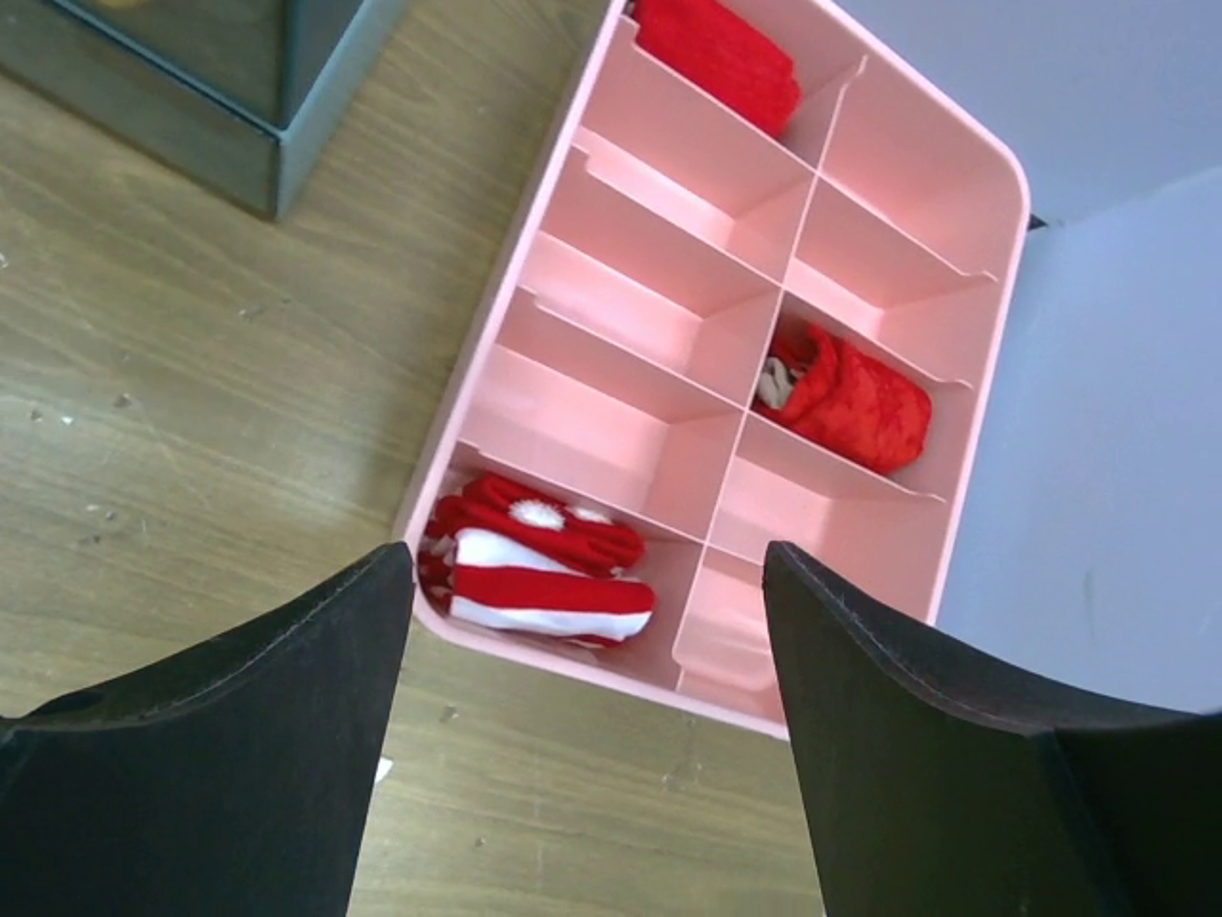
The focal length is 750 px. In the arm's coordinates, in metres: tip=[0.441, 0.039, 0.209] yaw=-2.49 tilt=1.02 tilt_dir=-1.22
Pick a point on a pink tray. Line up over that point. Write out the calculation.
Pink tray: at (676, 230)
Spot straight below the gripper: (421, 544)
Error right in the picture: about 0.097 m
Error up in the picture: about 0.130 m
Picture right, in the arm's axes = (cos(yaw), sin(yaw)) = (cos(-2.49), sin(-2.49)) = (-0.795, -0.606)
Picture up, in the arm's axes = (-sin(yaw), cos(yaw)) = (0.606, -0.795)
Move = error right * picture right + error up * picture up = 0.097 * (-0.795, -0.606) + 0.130 * (0.606, -0.795) = (0.002, -0.162) m
Goal = tip + move = (0.441, 0.039) + (0.002, -0.162) = (0.443, -0.123) m
Distance to move = sqrt(0.002^2 + (-0.162)^2) = 0.162 m
Lined up before moving (within 0.02 m)? 0.162 >= 0.02, so no
